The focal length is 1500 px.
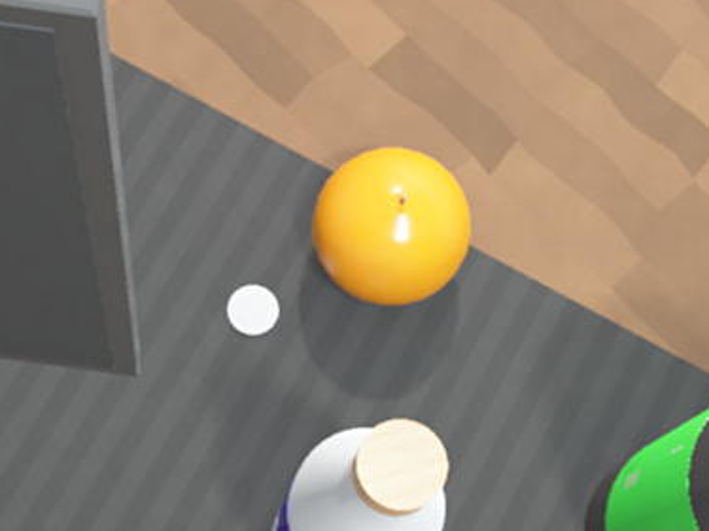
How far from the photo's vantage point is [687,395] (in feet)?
2.499

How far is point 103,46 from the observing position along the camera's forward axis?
0.309 metres

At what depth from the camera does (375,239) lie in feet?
2.290

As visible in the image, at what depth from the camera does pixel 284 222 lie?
2.510ft

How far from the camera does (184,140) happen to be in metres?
0.772

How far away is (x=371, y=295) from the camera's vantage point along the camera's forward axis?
2.352ft
